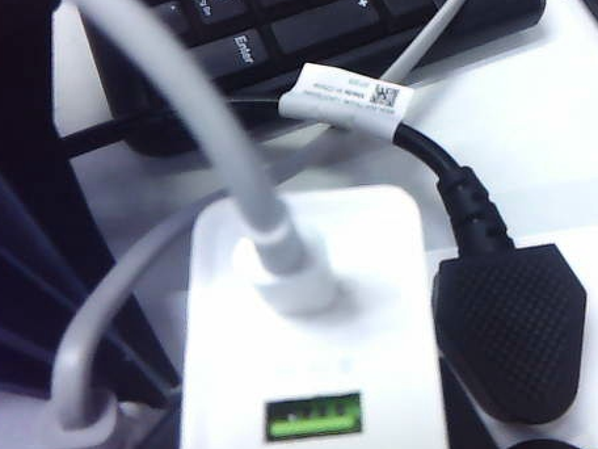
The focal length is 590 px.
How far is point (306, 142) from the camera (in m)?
0.196
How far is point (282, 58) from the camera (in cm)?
18.9
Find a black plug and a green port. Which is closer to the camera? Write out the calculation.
Black plug: at (506, 303), depth ≈ 13.1 cm
Green port: at (335, 415), depth ≈ 8.0 cm
Compare the depths: 8.0 < 13.1
Closer to the camera: green port
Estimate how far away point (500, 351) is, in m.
0.128
